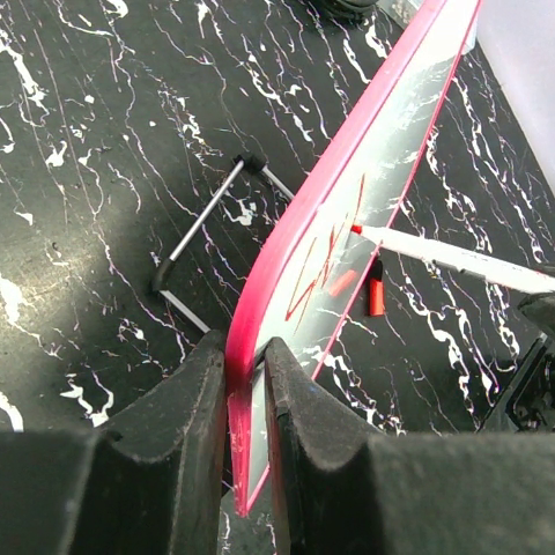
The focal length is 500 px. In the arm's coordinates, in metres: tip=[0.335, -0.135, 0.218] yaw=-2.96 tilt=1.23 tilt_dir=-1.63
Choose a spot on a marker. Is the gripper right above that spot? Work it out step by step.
Marker: at (433, 251)
Going straight down, the gripper lands at: (67, 383)
Offset right in the image ~ 0.090 m
Offset up in the image ~ 0.045 m
Image right, in the arm's axes = (cos(yaw), sin(yaw)) = (cos(-2.96), sin(-2.96)) = (-0.984, -0.181)
Image up, in the arm's axes = (-sin(yaw), cos(yaw)) = (0.181, -0.984)
Move = offset right * image right + offset up * image up = 0.090 * (-0.984, -0.181) + 0.045 * (0.181, -0.984) = (-0.080, -0.061) m
Goal = tip + move = (0.335, -0.135) + (-0.080, -0.061) = (0.255, -0.196) m
Distance to move = sqrt((-0.080)**2 + (-0.061)**2) = 0.101 m
Lined up (within 0.02 m)? 0.101 >= 0.02, so no
